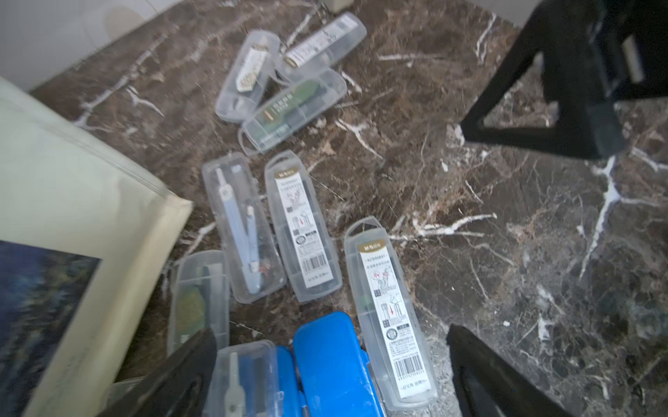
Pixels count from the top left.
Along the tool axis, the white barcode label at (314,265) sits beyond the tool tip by 4 inches.
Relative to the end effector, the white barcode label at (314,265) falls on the left.
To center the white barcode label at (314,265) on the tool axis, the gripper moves 1 inch left and 2 inches down.
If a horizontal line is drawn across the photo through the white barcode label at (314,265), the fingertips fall below it.
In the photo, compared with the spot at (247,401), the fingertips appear higher.
